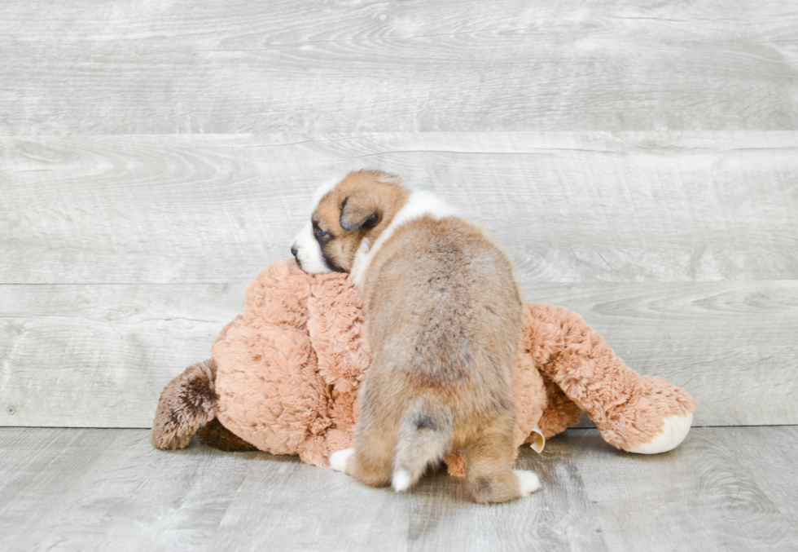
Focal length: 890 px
the puppy seen at (423,334) distance from lens (centimetres): 65.8
deeper object, pixel (169,270) vs the plush toy seen at (331,357): pixel (169,270)
spatial distance the plush toy seen at (331,357) to the puppy seen at (423,334) (centimetres): 11.0
range pixel (173,200) to pixel (169,270) (centimetres): 7.0
